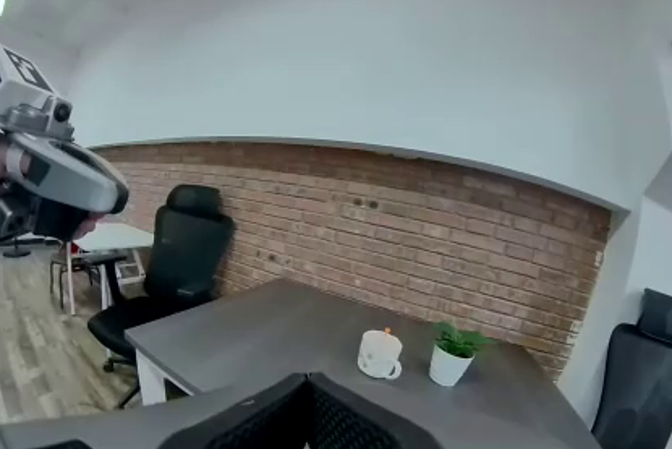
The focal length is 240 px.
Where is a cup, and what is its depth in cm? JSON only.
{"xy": [381, 349], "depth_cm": 55.5}
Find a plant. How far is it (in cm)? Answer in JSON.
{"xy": [460, 344], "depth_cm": 54.4}
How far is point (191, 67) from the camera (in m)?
1.24
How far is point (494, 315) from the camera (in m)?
0.88
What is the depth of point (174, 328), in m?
0.59
